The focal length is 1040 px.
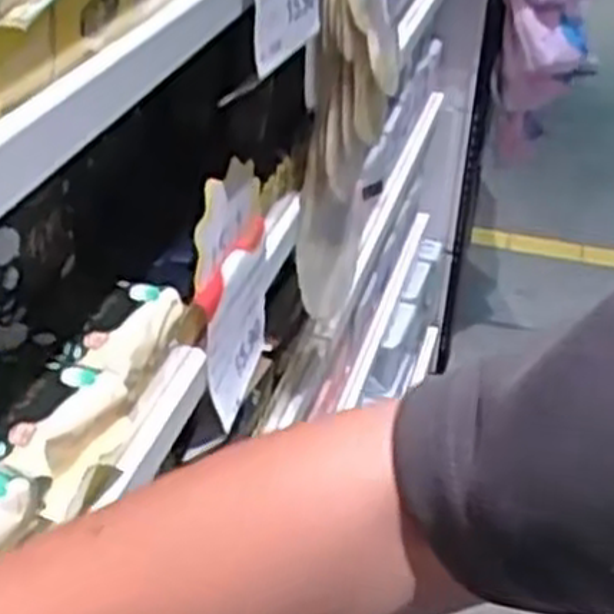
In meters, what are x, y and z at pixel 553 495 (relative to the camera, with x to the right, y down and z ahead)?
(0.065, 0.050, 0.275)

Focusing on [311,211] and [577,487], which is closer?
[577,487]

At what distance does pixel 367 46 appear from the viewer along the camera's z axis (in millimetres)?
872

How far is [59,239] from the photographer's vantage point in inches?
25.08

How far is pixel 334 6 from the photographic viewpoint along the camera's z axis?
849mm

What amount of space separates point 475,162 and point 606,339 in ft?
6.89

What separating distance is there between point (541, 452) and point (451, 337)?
245.8 centimetres

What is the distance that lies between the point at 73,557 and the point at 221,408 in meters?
0.46

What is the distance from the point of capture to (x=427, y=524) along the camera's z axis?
0.985 feet

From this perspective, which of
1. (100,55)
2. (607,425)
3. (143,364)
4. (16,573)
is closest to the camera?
(607,425)

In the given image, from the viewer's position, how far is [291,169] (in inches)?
36.54

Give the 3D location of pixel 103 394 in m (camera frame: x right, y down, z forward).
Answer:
(-0.112, 0.048, 0.570)

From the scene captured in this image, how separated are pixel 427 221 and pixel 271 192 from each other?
1.47 metres

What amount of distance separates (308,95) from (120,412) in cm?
40.3

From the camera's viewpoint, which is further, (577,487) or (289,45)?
(289,45)

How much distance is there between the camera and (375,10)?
2.958 feet

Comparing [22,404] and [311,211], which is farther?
[311,211]

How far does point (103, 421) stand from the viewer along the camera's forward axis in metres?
0.57

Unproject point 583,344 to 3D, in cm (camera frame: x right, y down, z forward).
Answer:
(7.3, 1.0, 27.5)

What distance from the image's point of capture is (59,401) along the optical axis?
1.789 feet

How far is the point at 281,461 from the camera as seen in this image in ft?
1.05

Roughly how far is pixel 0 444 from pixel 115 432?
8.4cm

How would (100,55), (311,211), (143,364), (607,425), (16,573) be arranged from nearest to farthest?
1. (607,425)
2. (16,573)
3. (100,55)
4. (143,364)
5. (311,211)
